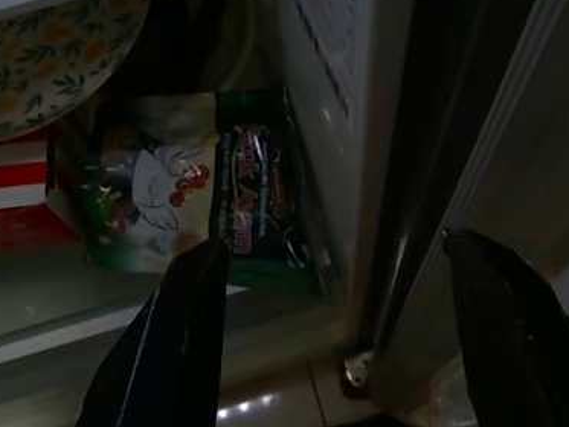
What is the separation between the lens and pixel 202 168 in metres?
0.453

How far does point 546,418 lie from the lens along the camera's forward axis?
2.92 inches

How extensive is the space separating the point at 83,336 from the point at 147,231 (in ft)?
0.322

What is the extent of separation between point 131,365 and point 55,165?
1.271 ft

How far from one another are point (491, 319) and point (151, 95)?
42.1 cm

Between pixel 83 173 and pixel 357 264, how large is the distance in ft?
0.694

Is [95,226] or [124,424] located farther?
[95,226]

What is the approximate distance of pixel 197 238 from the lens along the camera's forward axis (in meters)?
0.447

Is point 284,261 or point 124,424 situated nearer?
point 124,424

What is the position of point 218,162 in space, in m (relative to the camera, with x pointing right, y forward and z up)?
(-0.048, 0.456, 0.038)

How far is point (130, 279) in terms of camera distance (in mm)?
490

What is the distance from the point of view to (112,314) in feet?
1.539

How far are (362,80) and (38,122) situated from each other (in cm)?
28.2

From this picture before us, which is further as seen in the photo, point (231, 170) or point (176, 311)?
point (231, 170)

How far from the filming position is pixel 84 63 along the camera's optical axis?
417 millimetres

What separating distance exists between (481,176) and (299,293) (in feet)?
1.006

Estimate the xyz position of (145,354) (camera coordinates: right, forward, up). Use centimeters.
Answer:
(-1.8, 8.2, -1.8)

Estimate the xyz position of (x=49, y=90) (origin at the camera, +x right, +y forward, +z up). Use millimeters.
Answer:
(-161, 418, 84)

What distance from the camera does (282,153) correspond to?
1.476ft

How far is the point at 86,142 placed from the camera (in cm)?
45.9

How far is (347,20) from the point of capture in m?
0.193
